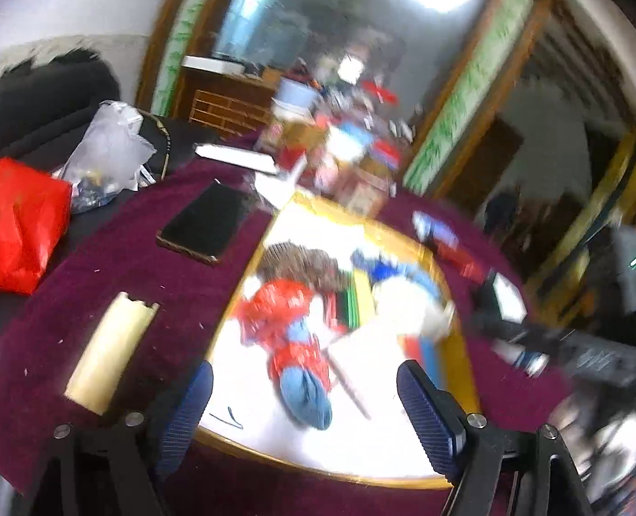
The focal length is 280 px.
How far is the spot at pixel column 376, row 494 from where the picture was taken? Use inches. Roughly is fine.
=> It's about 6 inches away.
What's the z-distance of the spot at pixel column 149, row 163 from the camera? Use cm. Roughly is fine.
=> 86 centimeters, roughly.
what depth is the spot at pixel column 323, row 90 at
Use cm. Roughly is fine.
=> Approximately 115 centimeters.
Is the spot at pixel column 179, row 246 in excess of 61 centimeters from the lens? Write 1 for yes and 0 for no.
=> 0
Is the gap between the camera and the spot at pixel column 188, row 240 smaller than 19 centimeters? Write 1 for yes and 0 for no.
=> 0
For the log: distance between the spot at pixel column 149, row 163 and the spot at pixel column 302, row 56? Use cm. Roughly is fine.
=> Best guess: 93 centimeters.
